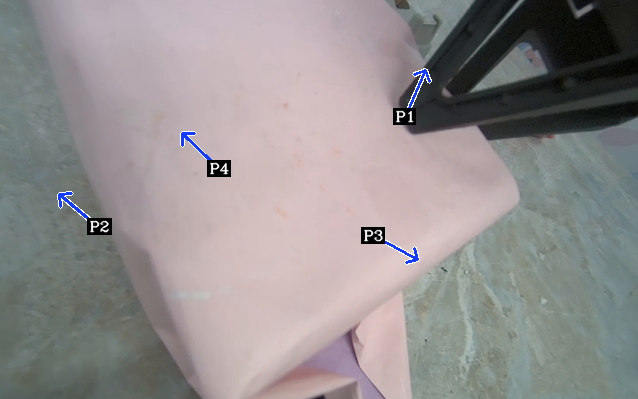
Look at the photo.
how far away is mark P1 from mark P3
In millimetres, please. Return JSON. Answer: {"value_mm": 67}
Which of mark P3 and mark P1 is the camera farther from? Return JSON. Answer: {"value": "mark P1"}
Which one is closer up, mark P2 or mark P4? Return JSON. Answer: {"value": "mark P4"}
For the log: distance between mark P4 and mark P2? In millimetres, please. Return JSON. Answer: {"value_mm": 96}
